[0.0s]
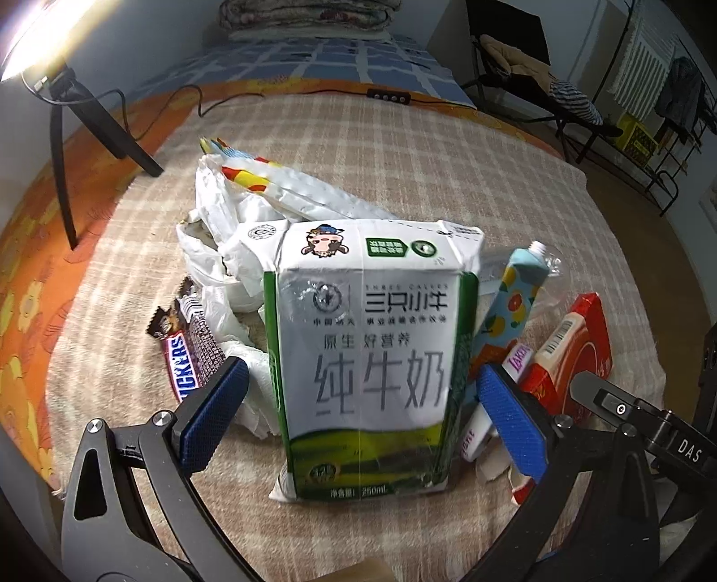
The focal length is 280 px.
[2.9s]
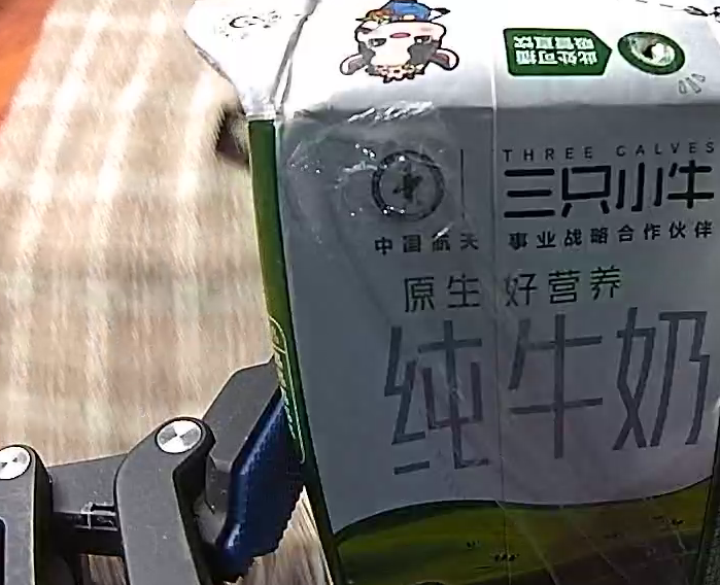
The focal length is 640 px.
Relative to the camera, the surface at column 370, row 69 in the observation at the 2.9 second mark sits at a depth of 7.7 centimetres.
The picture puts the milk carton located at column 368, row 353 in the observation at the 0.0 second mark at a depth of 9.3 centimetres.
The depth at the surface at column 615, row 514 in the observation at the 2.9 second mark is 9.5 centimetres.
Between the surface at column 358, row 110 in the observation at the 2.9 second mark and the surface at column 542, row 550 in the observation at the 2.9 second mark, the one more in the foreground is the surface at column 358, row 110 in the observation at the 2.9 second mark.
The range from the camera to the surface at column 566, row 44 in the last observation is 7.5 centimetres.
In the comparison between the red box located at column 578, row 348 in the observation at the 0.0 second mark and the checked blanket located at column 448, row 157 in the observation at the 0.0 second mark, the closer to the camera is the red box.
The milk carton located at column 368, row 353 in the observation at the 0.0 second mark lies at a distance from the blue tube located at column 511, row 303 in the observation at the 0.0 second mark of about 8.7 centimetres.
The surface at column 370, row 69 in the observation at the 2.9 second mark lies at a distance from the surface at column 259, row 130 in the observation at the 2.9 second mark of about 1.6 centimetres.
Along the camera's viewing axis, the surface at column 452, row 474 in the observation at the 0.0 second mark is 13.0 centimetres out.
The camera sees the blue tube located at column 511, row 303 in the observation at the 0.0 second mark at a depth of 13.1 centimetres.
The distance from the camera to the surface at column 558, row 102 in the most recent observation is 7.2 centimetres.
